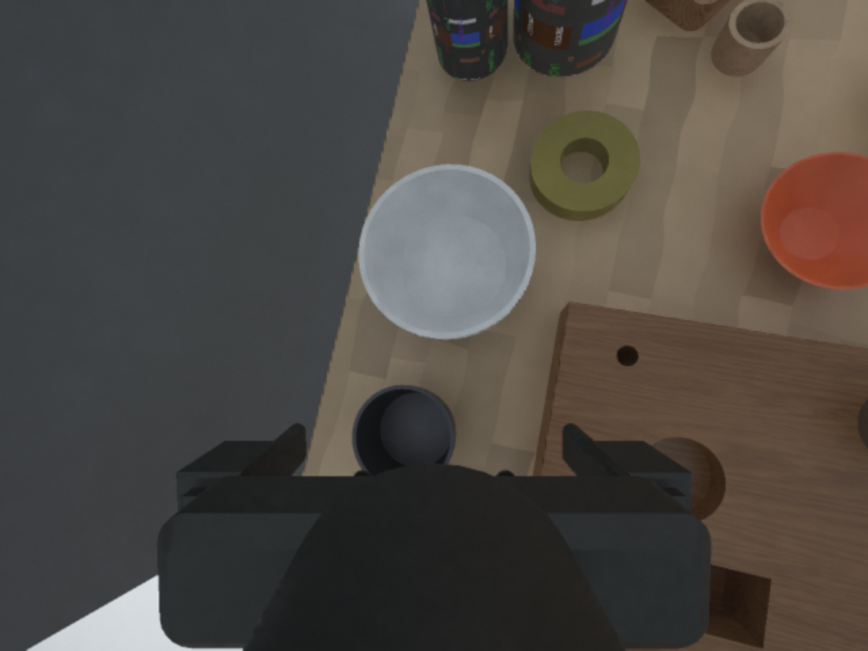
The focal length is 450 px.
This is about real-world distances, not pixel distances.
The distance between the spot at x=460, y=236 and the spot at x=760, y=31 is 24.4 cm.
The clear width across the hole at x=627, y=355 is 1.2 cm.
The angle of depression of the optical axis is 79°.
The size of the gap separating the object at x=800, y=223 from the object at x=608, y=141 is 7.4 cm.
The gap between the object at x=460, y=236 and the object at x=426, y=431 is 3.1 cm.
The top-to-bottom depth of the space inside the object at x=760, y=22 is 2.3 cm.
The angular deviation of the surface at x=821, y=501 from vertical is 90°.
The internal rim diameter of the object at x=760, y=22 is 2.8 cm.
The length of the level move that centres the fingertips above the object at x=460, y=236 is 10.5 cm.
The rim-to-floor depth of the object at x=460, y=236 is 4.4 cm.
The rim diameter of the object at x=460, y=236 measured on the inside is 10.5 cm.
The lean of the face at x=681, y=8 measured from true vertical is 0°.
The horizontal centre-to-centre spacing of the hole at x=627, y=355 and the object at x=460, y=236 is 12.5 cm.
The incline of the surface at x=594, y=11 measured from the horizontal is 90°.
